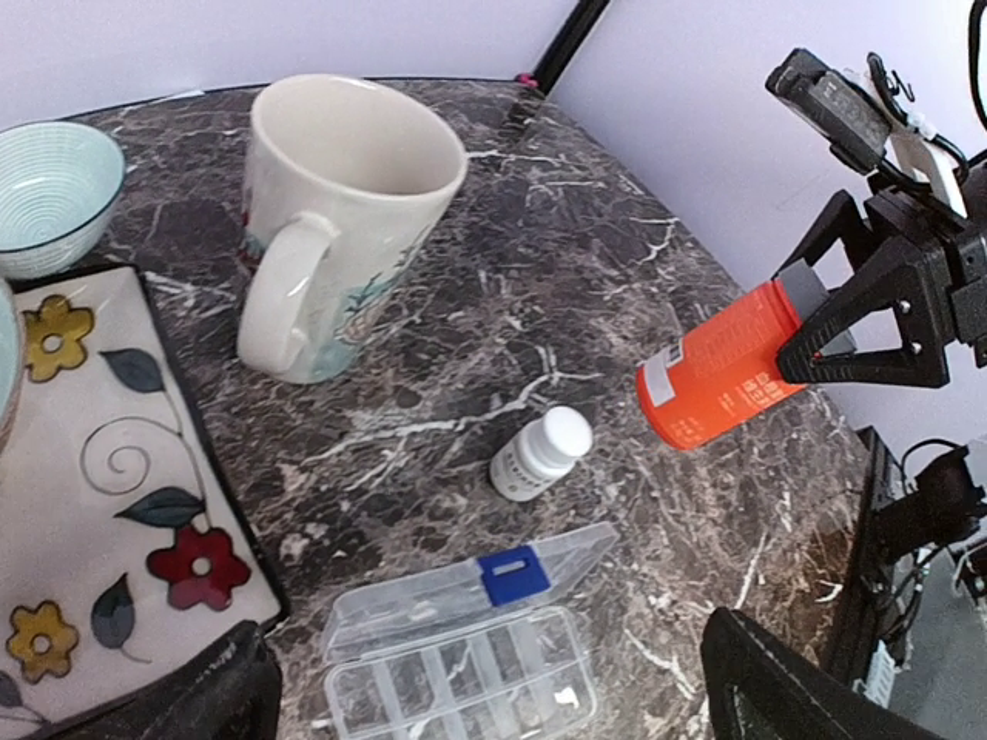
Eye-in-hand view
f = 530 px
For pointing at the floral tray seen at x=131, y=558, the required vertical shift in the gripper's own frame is down.
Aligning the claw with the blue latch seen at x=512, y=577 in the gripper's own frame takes 0.9 cm right and 5.4 cm down.
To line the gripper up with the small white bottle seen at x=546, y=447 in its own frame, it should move 2.9 cm right and 5.2 cm down.
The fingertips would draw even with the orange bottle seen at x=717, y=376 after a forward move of 14.6 cm.
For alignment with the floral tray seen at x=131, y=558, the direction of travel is left.
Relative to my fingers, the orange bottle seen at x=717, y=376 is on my right.
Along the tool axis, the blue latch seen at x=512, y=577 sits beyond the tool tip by 7.3 cm.
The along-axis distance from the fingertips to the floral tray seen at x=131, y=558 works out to 7.0 cm.
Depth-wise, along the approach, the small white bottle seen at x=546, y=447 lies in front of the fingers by 15.9 cm.
